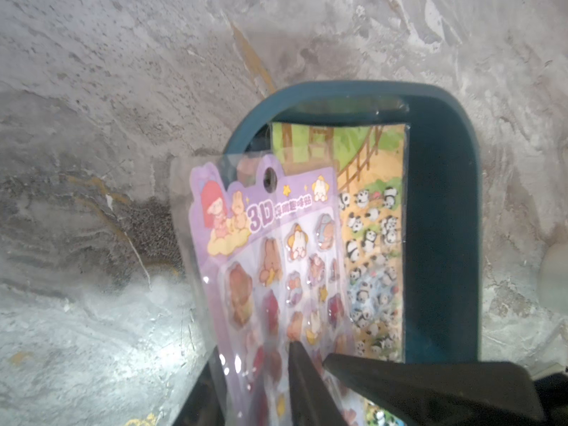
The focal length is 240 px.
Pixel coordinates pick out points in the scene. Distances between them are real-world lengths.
- distance from the spot at pixel (x=42, y=83) to the spot at pixel (x=278, y=55)?
- 5.0 inches
- I'm checking: the spot at pixel (x=389, y=331) further than 4 inches from the camera? (Y/N)
- Y
- Depth estimate for the spot at pixel (x=42, y=83), please.
- 3.9 inches
- So how far away from us is the spot at pixel (x=91, y=76) in this picture?
- 4.2 inches
